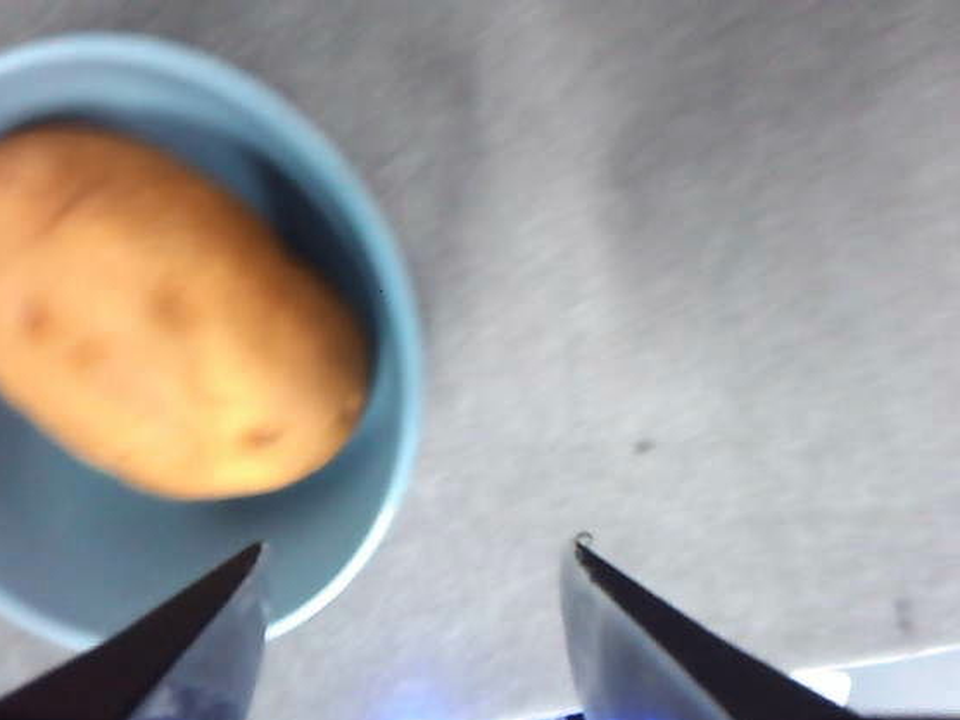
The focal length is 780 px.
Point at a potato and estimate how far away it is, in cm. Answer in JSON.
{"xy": [151, 311], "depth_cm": 14.6}
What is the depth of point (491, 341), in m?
0.200
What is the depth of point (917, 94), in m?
0.171
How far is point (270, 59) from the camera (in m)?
0.190
